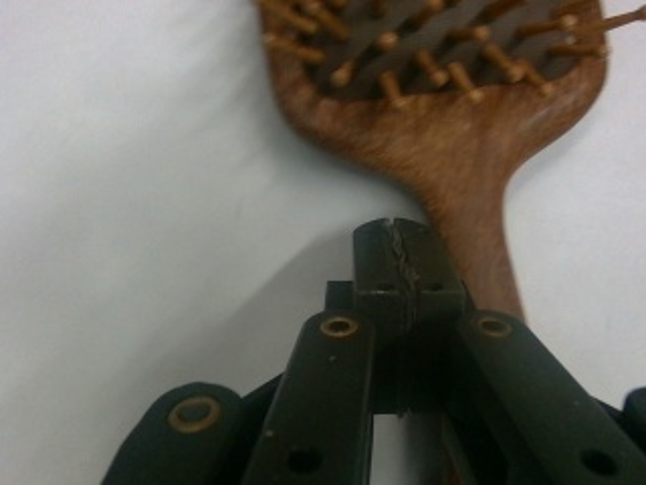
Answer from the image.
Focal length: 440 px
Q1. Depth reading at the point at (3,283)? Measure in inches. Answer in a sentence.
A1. From the look of it, the point at (3,283) is 4.5 inches from the camera.

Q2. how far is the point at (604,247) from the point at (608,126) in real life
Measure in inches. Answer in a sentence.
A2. Between the point at (608,126) and the point at (604,247), the distance is 1.3 inches.

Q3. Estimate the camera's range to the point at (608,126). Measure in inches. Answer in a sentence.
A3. In this image, the depth of the point at (608,126) is roughly 4.5 inches.

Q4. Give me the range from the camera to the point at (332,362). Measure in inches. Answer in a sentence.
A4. The estimated depth of the point at (332,362) from the camera is 2.5 inches.

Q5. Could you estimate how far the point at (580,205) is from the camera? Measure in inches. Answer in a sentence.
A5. The distance from the camera to the point at (580,205) is 4.4 inches.

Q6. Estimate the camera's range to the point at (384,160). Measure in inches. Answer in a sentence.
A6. Measured from the camera, the point at (384,160) is 3.9 inches away.

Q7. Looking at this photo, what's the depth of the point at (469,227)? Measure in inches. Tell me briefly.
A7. The point at (469,227) is at a depth of 3.8 inches.

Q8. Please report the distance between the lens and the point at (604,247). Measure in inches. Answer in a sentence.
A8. Measured from the camera, the point at (604,247) is 4.3 inches away.

